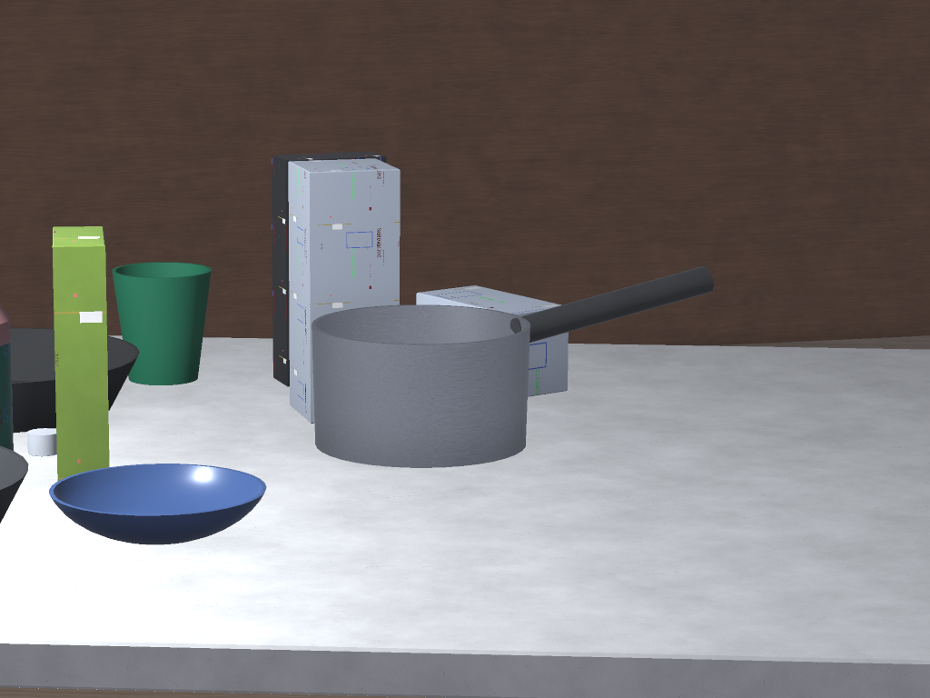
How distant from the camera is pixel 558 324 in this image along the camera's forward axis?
7.259 ft

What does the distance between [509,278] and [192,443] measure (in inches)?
146.56

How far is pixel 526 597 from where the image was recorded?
69.82 inches

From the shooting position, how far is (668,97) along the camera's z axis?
591.1cm

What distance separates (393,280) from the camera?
89.03 inches

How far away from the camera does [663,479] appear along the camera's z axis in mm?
2085

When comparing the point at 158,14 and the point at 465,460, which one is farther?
the point at 158,14

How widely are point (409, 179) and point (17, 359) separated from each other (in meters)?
3.419

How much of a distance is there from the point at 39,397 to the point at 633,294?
1.566 ft

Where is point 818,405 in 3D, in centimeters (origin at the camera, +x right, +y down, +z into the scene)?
(29.5, 4.7, 234.3)

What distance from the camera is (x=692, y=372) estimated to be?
2478 mm

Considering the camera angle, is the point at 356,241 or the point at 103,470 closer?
the point at 103,470

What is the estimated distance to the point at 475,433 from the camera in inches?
83.53

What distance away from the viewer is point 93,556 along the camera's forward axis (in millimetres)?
1863

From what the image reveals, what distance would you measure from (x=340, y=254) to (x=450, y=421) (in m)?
0.206

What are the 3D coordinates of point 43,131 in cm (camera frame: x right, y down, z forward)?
(-84.0, -43.3, 558.7)
